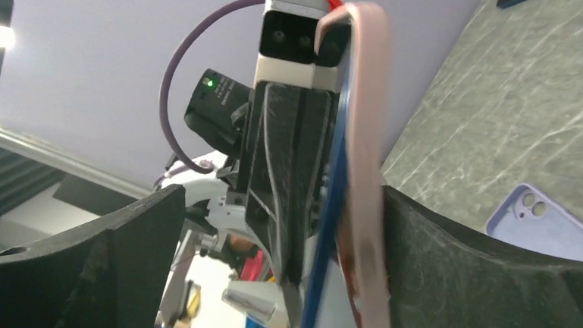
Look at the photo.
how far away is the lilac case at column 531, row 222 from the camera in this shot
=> 0.339 metres
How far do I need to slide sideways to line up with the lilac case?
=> Right 0.254 metres
